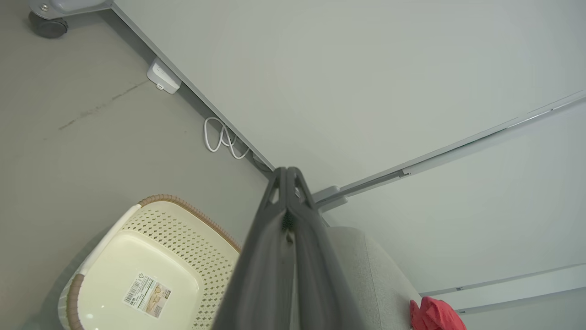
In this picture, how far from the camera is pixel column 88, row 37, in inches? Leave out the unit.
21.8

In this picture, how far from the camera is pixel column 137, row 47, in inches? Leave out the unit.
26.6

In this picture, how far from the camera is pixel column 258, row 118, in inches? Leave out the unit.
30.4

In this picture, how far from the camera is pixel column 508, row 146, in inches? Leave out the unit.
29.3

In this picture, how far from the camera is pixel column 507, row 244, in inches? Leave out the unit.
42.0

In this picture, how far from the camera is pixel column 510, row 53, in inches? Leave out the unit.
22.7

